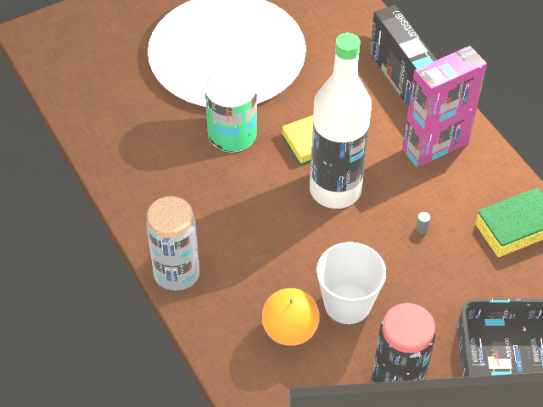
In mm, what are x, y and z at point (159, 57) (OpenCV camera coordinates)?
(-177, -230, 1764)

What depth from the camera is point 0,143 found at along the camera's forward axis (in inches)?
100.95

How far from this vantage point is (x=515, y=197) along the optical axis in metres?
1.581

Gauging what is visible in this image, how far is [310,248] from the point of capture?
156.8 centimetres

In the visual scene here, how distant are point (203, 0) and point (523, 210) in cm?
63.6

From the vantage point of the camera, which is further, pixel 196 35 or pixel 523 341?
pixel 196 35

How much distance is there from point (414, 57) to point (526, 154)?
0.972m

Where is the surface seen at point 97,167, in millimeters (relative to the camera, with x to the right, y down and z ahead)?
(-256, -53, 1651)

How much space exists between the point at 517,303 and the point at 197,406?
0.891 meters

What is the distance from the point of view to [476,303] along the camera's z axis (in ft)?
4.821

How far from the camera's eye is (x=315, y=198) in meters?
1.616

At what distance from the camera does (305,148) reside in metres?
1.642

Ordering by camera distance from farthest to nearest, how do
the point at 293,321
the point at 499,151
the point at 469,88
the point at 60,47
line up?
1. the point at 60,47
2. the point at 499,151
3. the point at 469,88
4. the point at 293,321

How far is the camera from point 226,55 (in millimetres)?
1779

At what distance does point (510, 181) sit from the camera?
1.639 m

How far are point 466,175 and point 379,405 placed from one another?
78.4 cm

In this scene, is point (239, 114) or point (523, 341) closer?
point (523, 341)

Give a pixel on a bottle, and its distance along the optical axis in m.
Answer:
(340, 130), 1.468 m
